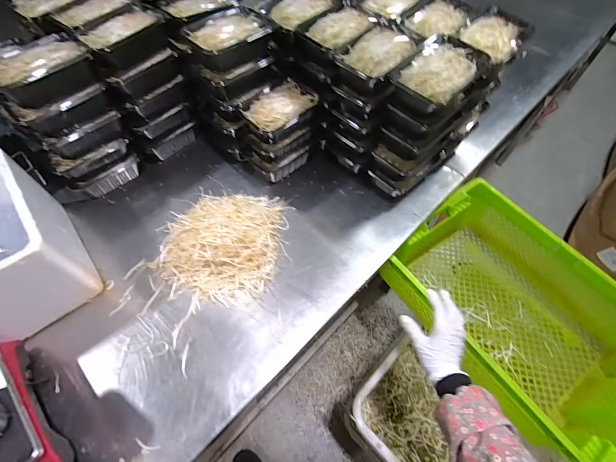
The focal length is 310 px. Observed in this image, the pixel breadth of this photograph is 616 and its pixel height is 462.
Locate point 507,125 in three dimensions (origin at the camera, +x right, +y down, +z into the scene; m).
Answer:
(0.638, -0.337, 0.999)

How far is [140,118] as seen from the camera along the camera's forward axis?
30.29 inches

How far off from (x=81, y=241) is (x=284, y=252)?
484 mm

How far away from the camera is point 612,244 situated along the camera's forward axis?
1374 millimetres

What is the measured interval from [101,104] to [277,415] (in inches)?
47.40

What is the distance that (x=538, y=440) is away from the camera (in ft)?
2.163

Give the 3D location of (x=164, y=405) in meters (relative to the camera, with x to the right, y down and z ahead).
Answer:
(-0.260, 0.316, 0.564)

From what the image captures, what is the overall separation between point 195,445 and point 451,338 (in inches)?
18.77

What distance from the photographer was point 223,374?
1.951ft

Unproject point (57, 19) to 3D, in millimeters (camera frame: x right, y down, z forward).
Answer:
(-562, -475, 699)

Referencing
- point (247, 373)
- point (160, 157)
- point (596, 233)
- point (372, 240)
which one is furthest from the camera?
point (596, 233)

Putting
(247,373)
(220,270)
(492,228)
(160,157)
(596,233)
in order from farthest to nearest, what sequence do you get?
(596,233), (492,228), (160,157), (220,270), (247,373)

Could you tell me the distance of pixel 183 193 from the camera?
825mm

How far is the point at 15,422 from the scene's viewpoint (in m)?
0.453

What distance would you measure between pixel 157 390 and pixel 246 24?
75.5 cm

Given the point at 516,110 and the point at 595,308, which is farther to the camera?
the point at 516,110

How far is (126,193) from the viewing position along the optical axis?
0.828 meters

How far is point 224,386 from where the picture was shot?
1.913 feet

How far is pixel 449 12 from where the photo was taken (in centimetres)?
71.2

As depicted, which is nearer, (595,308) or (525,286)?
(595,308)

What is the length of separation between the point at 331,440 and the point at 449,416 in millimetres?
939

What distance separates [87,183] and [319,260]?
0.603m

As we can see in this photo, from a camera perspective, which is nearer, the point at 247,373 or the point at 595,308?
the point at 247,373
